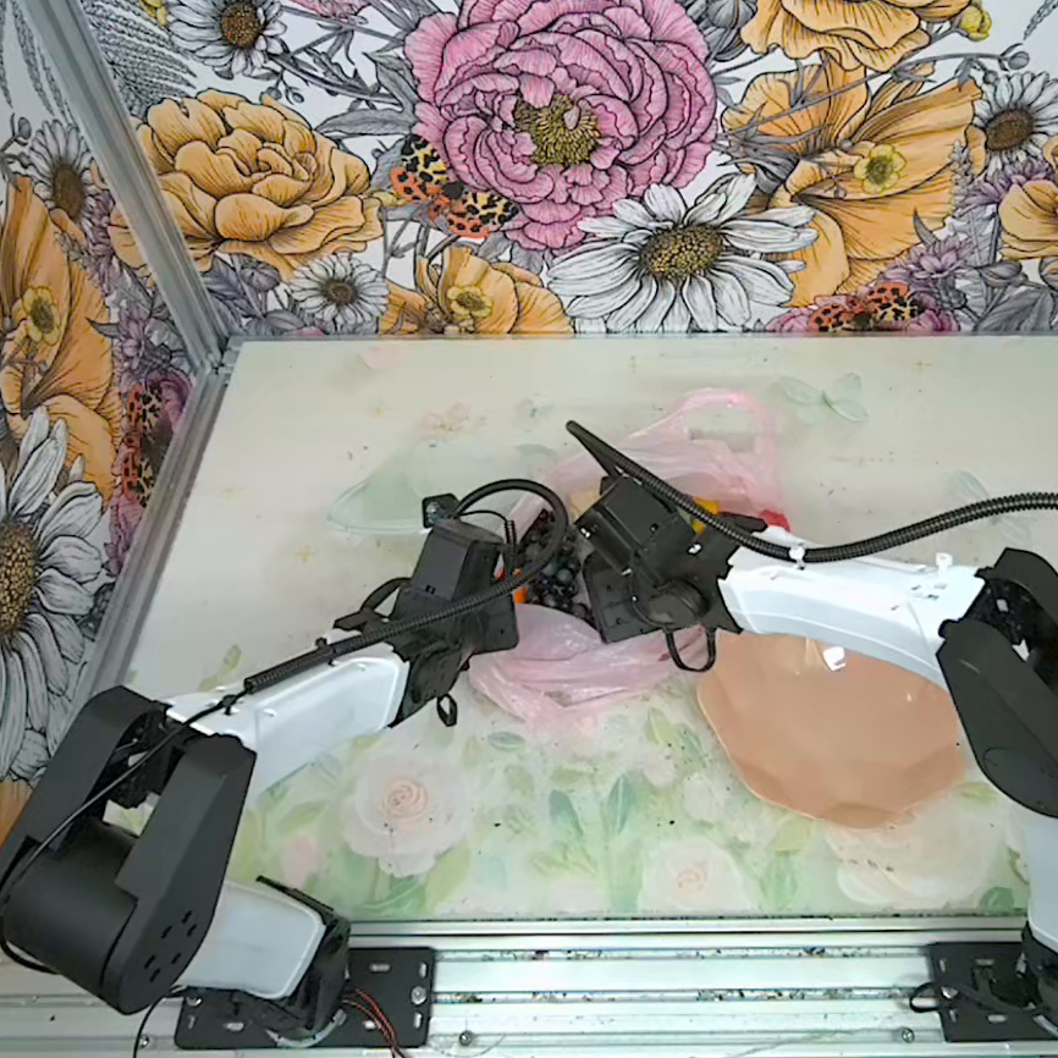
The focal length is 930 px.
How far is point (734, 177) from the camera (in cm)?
109.3
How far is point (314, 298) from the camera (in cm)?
123.0
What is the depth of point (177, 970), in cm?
46.3
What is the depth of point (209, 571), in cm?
102.2
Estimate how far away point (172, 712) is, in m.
0.49
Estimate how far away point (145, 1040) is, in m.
0.73
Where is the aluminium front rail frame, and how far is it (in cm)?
(543, 1008), 76.3 cm
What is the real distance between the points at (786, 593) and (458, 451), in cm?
60.2
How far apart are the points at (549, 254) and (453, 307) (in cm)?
15.8
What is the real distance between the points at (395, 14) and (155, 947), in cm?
83.1
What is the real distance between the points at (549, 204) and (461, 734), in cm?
60.9
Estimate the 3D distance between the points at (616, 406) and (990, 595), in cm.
68.4
